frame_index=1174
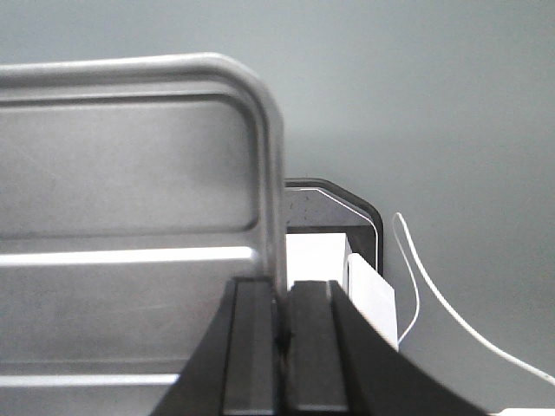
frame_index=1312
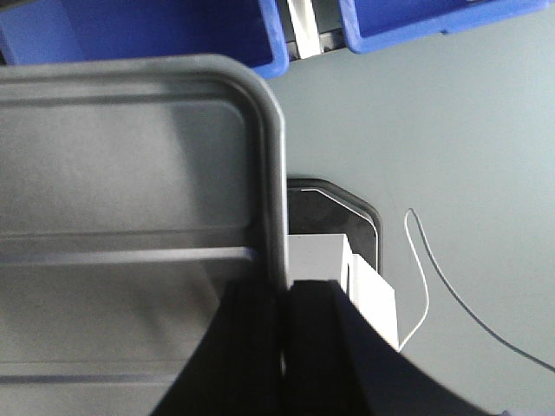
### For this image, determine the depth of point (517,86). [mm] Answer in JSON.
{"answer_mm": 913}

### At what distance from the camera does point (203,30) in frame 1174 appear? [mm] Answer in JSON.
{"answer_mm": 1310}

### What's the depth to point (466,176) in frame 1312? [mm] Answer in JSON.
{"answer_mm": 975}

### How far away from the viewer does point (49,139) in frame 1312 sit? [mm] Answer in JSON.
{"answer_mm": 122}

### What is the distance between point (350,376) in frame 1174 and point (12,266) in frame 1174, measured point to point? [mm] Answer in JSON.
{"answer_mm": 105}

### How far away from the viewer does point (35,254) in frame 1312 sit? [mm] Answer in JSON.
{"answer_mm": 143}

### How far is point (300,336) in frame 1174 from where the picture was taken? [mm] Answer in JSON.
{"answer_mm": 95}

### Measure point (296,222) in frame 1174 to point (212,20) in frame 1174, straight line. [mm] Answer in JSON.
{"answer_mm": 661}

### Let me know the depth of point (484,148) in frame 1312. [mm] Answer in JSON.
{"answer_mm": 955}

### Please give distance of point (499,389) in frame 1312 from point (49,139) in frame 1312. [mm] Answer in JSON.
{"answer_mm": 1405}

